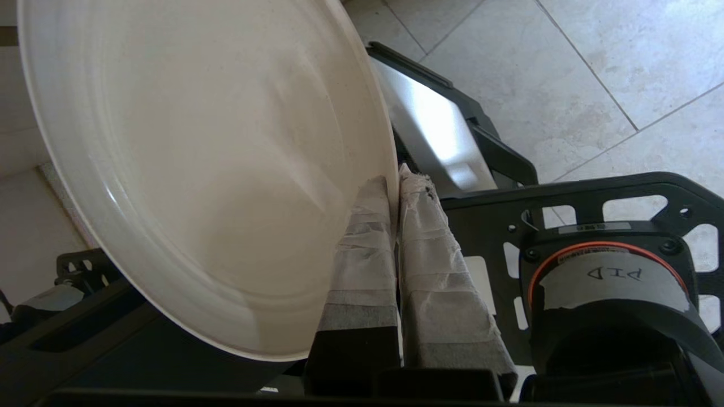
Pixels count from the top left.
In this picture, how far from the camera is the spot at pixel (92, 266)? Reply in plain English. The spot at pixel (92, 266) is at a depth of 21.3 inches.
